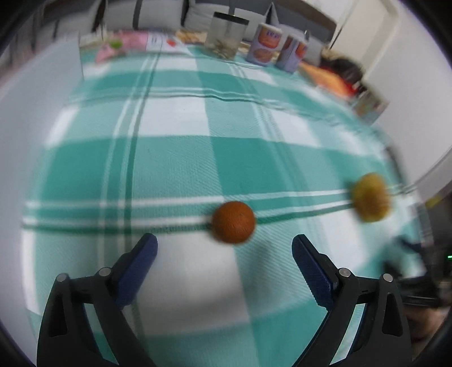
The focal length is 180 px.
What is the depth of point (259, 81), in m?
0.297
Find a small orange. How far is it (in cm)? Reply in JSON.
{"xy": [233, 219], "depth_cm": 12.1}
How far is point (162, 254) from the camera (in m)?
0.111
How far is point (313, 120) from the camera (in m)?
0.271
